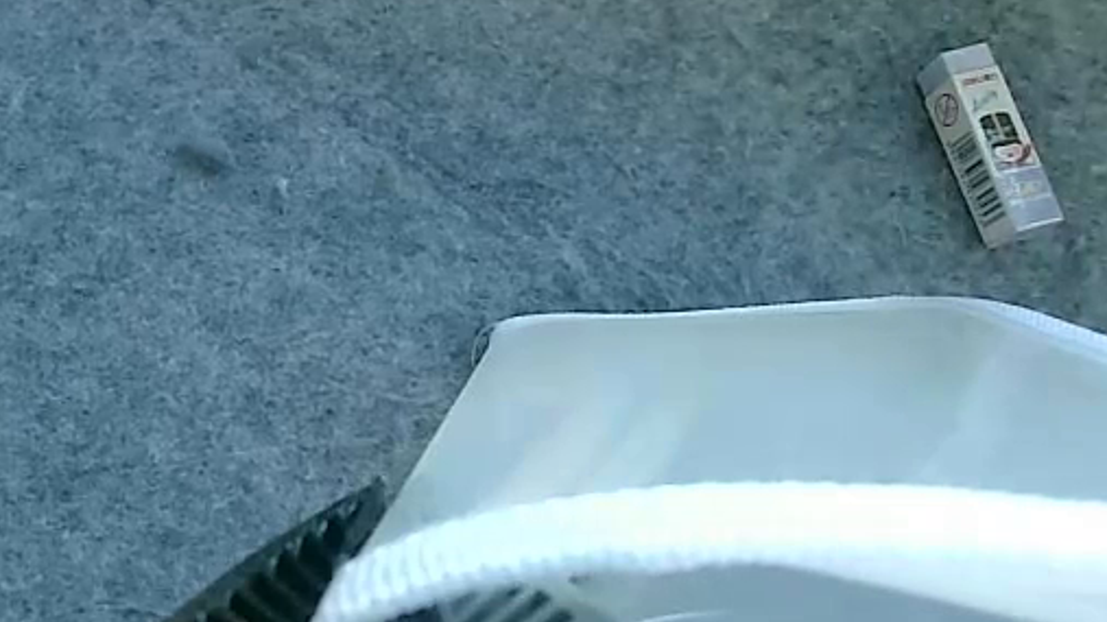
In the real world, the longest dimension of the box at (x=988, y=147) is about 6 cm.
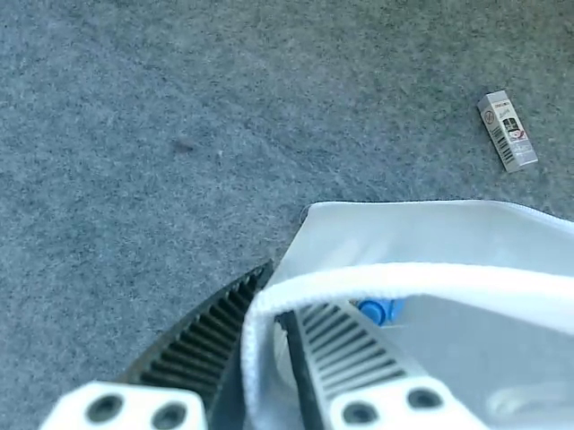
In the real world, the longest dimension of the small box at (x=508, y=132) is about 6 cm.
